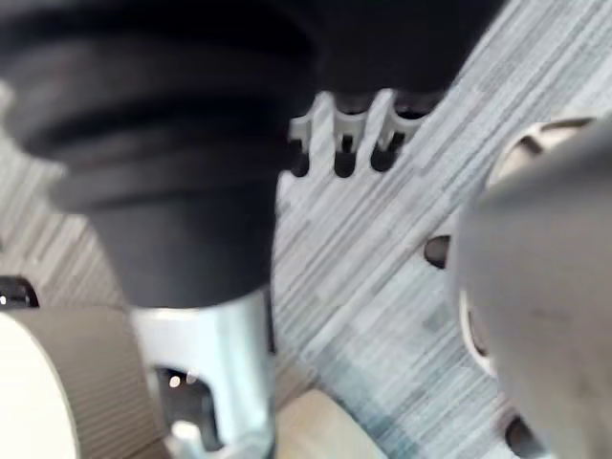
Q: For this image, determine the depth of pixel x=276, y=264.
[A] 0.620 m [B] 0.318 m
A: A
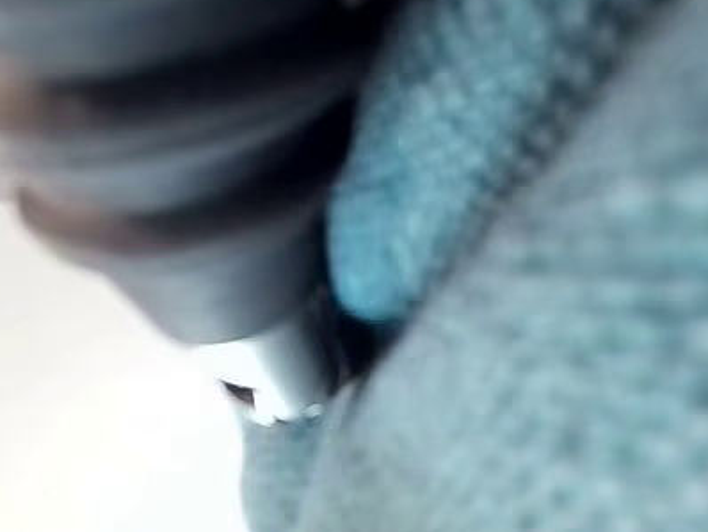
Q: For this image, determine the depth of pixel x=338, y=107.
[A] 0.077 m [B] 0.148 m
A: A
